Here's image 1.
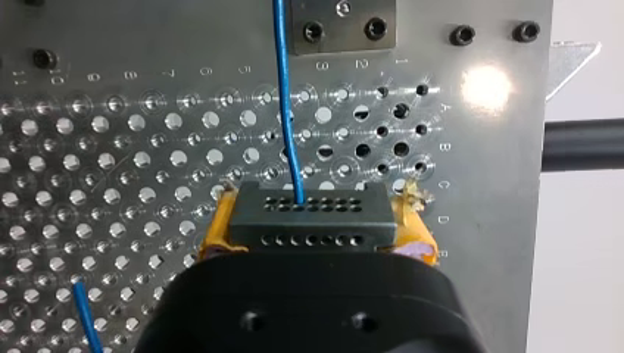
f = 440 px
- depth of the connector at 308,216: 11.7 centimetres.
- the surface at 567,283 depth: 28.2 centimetres.
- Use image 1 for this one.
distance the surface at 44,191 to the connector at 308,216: 19.9 centimetres.
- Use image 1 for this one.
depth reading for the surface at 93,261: 25.9 centimetres.
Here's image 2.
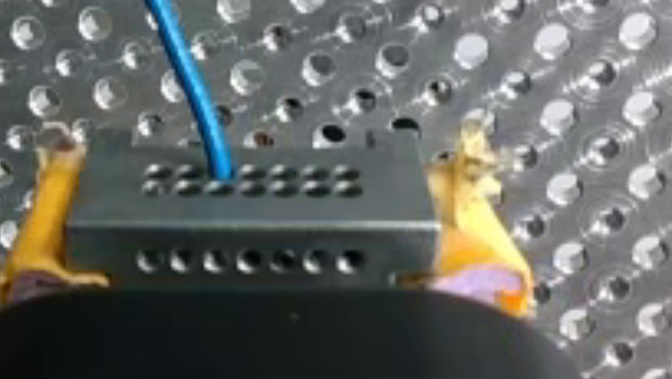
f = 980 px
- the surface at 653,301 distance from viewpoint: 27.9 centimetres.
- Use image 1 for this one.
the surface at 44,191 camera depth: 24.9 centimetres.
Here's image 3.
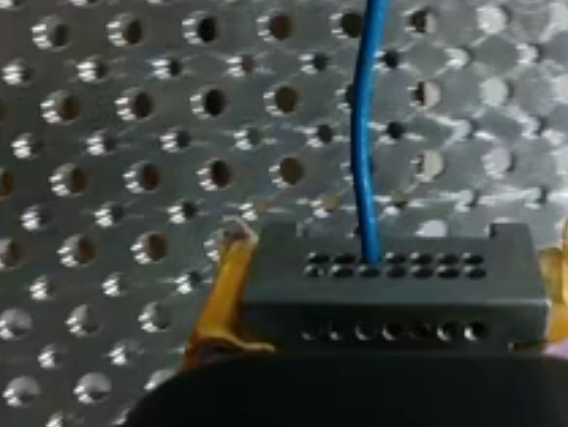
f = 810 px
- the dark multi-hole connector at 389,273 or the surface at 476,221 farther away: The surface at 476,221.
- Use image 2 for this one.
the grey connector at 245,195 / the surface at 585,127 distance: 16.4 centimetres.
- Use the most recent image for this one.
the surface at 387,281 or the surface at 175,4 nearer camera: The surface at 387,281.
